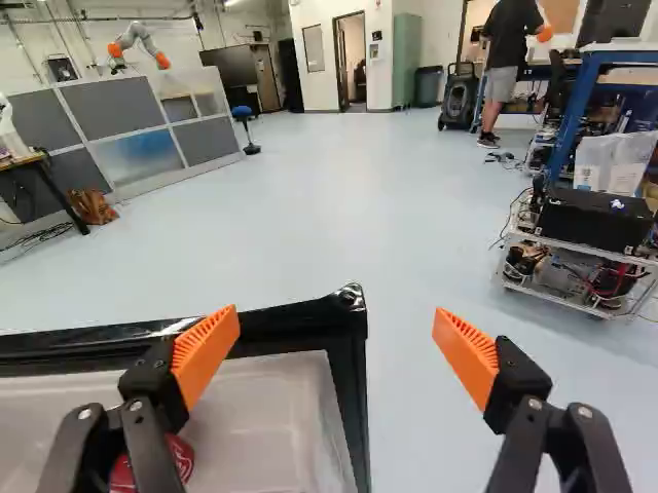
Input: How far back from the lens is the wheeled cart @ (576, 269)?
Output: I'd estimate 39.7 in.
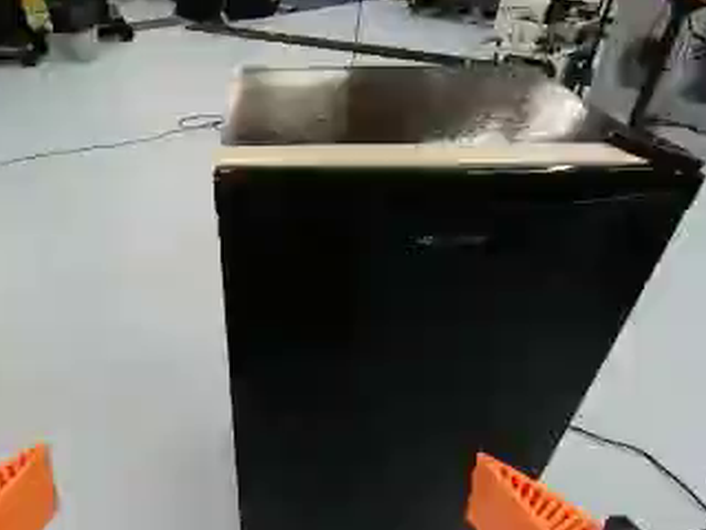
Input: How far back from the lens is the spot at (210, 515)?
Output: I'd estimate 39.3 in.
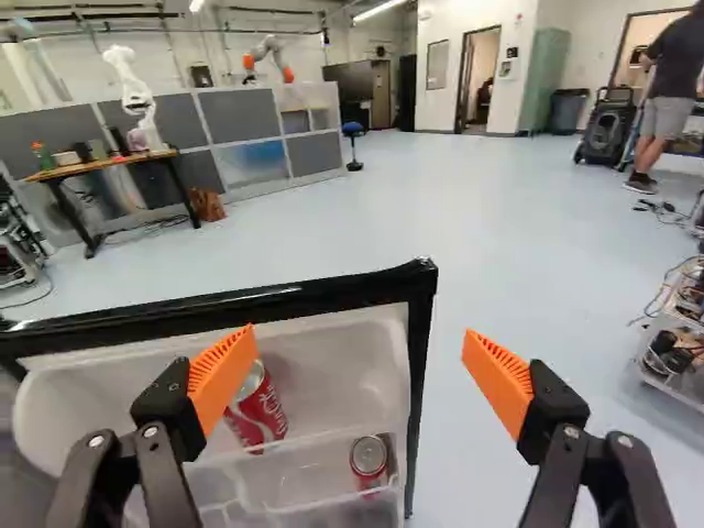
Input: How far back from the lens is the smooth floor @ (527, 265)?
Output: I'd estimate 68.2 in.
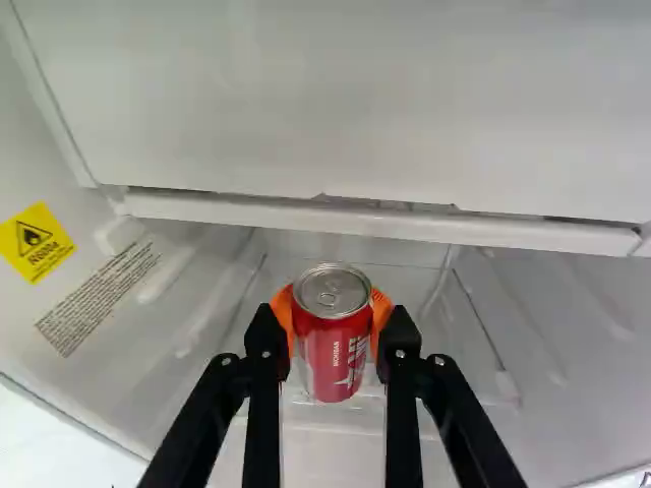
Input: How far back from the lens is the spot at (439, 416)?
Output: I'd estimate 4.5 in.
